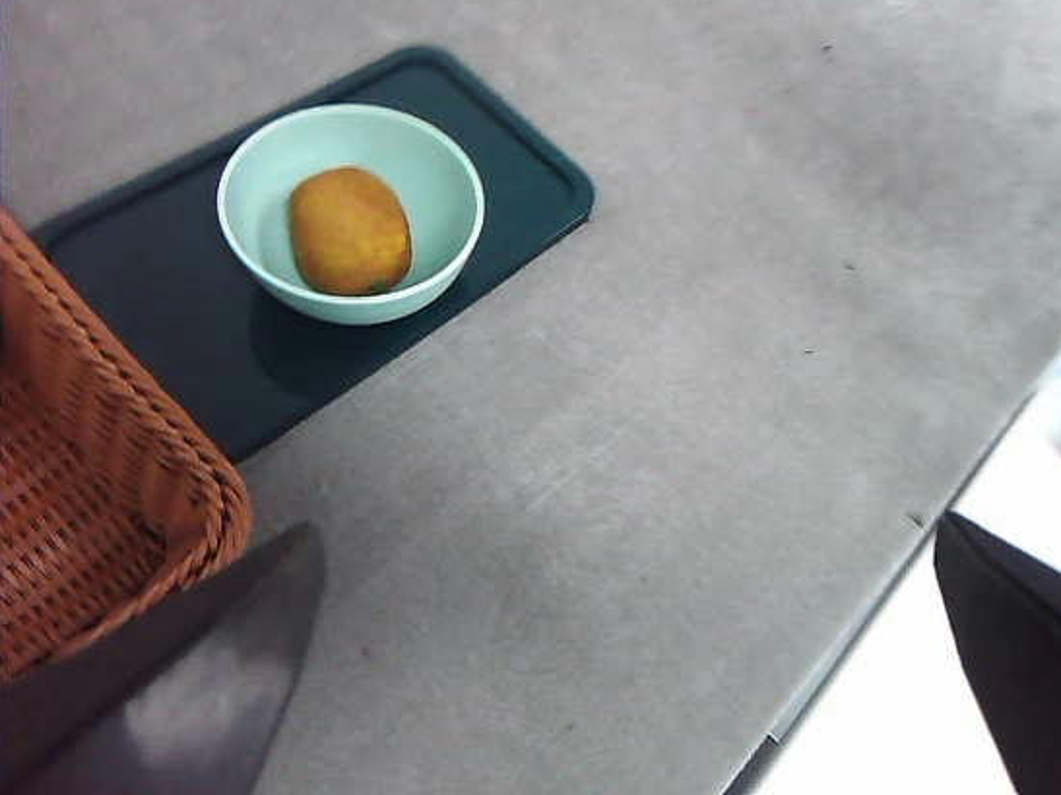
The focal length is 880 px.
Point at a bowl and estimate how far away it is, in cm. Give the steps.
Position in the image: (410, 154)
Edges: (268, 125), (438, 295)
Apparent size = sqrt((438 - 268)^2 + (295 - 125)^2) = 240 px
Physical size: about 12.2 cm
Distance from the camera = focal length * physical size / apparent size = 880 * 12.2 / 240 = 44.7 cm
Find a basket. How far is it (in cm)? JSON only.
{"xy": [121, 503], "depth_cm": 37.3}
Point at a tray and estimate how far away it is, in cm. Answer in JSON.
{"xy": [251, 367], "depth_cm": 42.8}
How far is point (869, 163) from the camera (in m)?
0.603
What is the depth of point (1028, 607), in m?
0.096
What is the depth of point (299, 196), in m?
0.436
